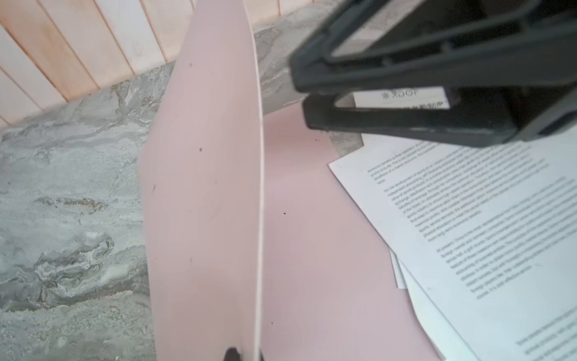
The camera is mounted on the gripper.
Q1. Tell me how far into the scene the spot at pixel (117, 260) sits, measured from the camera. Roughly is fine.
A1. ~0.29 meters

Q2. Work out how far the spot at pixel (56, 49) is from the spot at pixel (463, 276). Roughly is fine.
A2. ~0.62 meters

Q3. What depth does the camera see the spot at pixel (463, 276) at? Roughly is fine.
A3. ~0.27 meters

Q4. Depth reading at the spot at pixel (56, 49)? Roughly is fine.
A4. ~0.42 meters

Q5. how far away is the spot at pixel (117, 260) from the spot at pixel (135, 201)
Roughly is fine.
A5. ~0.07 meters

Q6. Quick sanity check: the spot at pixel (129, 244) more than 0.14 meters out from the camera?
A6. yes

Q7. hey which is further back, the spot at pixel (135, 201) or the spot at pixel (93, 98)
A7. the spot at pixel (93, 98)

